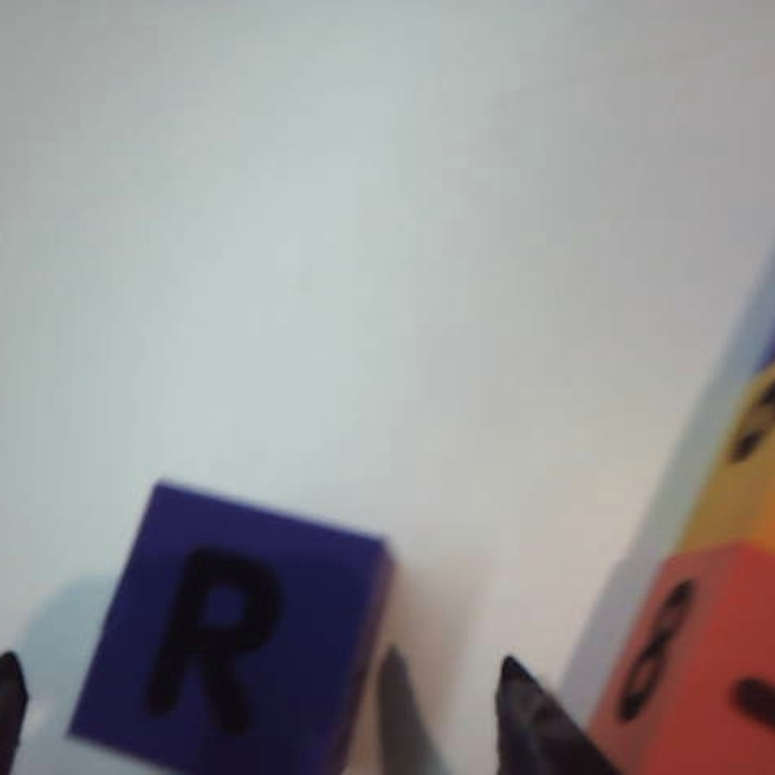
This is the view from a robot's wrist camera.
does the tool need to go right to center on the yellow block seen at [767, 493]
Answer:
Yes.
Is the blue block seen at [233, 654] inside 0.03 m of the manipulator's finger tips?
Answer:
No.
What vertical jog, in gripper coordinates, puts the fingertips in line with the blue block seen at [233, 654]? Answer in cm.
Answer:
3.3 cm down.
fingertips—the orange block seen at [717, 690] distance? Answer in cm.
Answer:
8.4 cm.
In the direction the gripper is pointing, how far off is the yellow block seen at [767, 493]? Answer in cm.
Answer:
4.5 cm.
